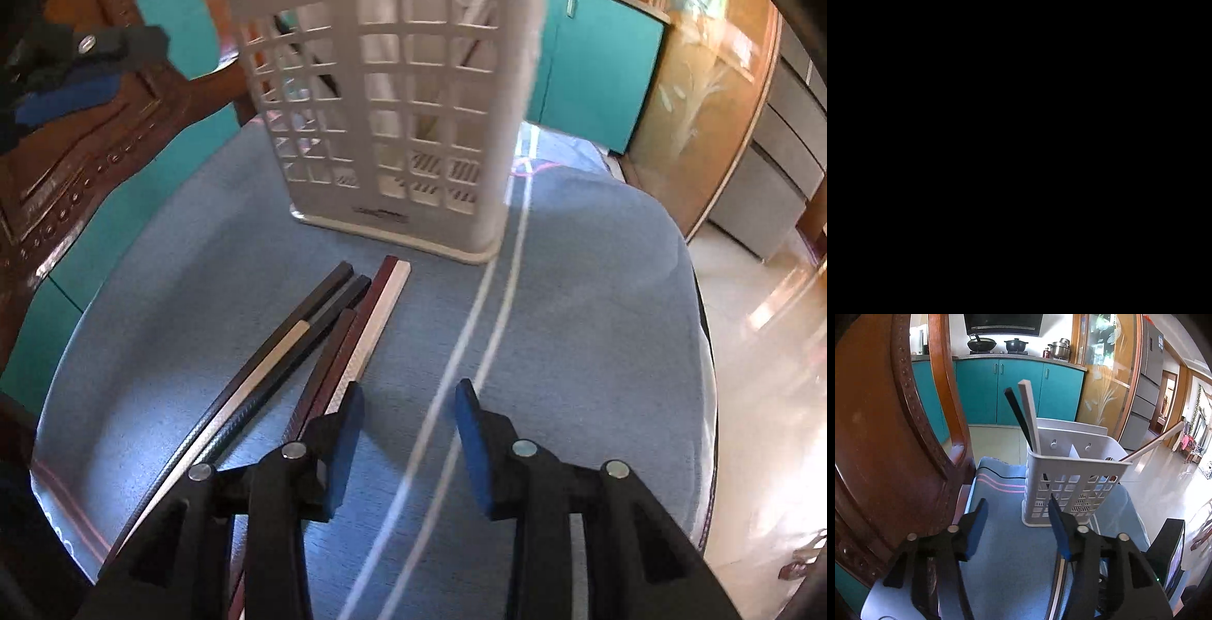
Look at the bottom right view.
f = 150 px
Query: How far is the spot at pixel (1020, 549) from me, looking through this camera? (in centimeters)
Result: Around 21.3 cm.
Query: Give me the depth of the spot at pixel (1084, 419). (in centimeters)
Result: The camera is 127.7 cm from the spot at pixel (1084, 419).
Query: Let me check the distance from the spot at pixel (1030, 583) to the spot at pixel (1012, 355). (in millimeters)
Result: Straight line: 1496 mm.
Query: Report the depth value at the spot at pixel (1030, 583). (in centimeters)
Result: About 16.5 cm.
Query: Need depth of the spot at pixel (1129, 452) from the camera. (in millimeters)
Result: The camera is 1489 mm from the spot at pixel (1129, 452).
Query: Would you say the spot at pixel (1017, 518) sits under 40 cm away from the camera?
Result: yes
